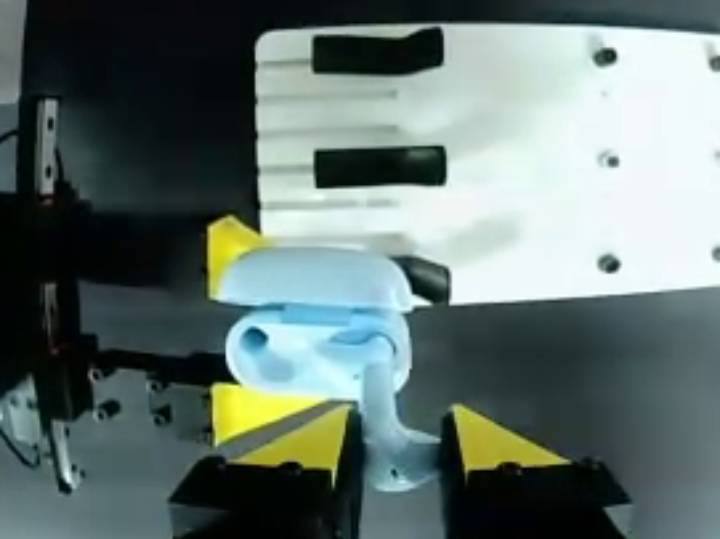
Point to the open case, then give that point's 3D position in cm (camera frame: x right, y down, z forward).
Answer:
(314,319), at (-1.2, 1.3, 14.6)

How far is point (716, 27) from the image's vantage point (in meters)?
0.281

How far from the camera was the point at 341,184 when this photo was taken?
288mm

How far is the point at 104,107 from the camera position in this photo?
31.9 cm

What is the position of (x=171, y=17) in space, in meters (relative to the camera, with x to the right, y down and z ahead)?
(-0.119, -0.150, 0.306)

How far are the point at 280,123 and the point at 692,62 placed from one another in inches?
9.81

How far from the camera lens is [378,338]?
0.145 m

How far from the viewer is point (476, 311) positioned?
0.325 metres

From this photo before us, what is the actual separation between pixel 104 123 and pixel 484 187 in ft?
0.775

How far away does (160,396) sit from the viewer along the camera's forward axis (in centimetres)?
16.1

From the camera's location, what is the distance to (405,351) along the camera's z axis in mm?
149

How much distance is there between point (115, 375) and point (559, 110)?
25.9 cm

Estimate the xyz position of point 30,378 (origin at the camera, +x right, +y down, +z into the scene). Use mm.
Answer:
(-106, 37, 157)

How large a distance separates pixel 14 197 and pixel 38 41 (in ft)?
0.768

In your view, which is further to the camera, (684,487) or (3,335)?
(684,487)

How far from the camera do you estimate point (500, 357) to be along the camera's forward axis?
12.97 inches

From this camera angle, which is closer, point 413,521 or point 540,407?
point 540,407

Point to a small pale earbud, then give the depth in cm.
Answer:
[386,439], 11.0 cm

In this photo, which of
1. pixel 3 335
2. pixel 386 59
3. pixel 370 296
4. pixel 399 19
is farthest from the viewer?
pixel 399 19
